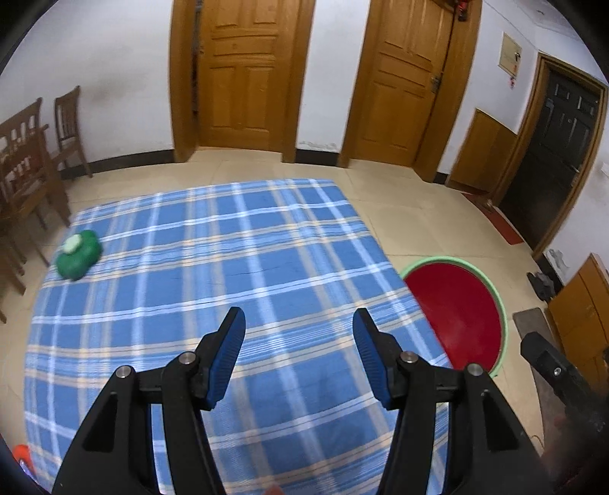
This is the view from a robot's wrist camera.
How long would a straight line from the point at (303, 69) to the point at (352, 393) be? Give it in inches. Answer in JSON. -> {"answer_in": 67.2}
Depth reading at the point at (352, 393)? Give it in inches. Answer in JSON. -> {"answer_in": 7.4}
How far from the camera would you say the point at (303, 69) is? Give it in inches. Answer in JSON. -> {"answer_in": 48.0}
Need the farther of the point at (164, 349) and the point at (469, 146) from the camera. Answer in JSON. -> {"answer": "point at (469, 146)"}
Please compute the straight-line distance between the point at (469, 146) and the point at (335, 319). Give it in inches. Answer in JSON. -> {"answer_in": 91.4}
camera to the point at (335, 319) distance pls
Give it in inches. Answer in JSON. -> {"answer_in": 9.7}
